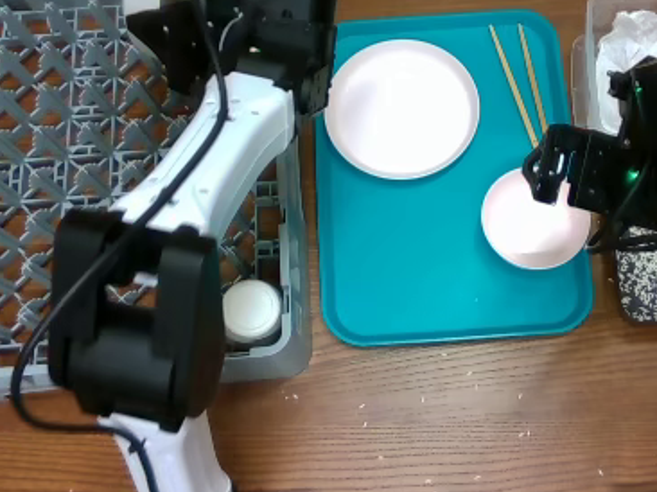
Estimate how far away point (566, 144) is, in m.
0.68
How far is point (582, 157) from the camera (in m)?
0.67
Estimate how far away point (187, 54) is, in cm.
71.4
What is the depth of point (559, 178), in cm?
68.1
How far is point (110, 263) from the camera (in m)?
0.51
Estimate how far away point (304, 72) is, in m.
0.64
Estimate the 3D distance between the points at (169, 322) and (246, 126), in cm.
16.0
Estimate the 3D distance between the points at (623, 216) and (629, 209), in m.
0.02
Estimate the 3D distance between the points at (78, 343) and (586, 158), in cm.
40.3
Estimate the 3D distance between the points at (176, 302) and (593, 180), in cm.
35.5
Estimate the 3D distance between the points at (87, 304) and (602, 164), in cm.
40.7
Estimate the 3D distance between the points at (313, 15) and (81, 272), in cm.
30.8
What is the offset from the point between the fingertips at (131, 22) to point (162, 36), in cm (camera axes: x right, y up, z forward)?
2.9, -1.4, -0.1
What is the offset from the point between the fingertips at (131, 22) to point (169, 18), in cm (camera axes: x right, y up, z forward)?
5.0, -0.7, -4.9
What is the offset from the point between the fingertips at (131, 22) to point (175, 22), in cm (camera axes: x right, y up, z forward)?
5.6, -1.2, -5.3
